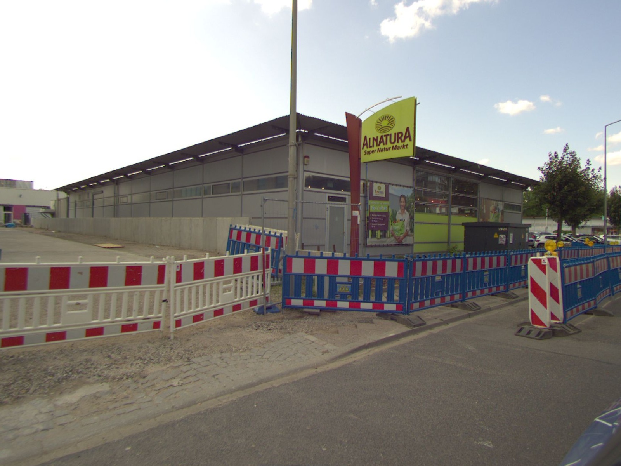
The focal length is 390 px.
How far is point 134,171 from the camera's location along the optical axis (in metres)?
26.6

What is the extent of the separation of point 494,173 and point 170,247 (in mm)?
19715

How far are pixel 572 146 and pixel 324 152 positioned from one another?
18647mm

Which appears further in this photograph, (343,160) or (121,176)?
(121,176)

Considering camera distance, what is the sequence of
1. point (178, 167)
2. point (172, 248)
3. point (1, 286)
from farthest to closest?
1. point (178, 167)
2. point (172, 248)
3. point (1, 286)

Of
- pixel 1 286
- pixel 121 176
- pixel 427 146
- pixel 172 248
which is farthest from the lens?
pixel 121 176

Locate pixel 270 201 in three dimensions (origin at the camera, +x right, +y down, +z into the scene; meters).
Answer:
(-1.63, -1.21, 15.54)

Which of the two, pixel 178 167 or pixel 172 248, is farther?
pixel 178 167

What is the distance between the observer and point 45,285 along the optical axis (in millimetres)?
4203

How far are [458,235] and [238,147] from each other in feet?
44.8

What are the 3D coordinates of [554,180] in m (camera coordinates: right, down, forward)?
(15.39, -3.21, 24.80)

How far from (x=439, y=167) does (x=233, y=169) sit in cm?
1100

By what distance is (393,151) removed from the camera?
1193 cm

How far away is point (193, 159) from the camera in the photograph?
20.0 meters

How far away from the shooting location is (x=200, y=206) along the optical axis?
1994cm

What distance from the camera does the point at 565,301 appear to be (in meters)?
6.50

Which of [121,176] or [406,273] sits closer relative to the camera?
[406,273]

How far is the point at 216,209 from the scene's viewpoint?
18759 millimetres

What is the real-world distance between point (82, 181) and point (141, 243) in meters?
21.2

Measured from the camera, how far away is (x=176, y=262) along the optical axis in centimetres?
1033

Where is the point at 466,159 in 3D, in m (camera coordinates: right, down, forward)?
(8.00, -3.63, 20.08)

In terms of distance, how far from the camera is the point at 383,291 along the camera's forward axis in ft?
30.7

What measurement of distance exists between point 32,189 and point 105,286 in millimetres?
78841
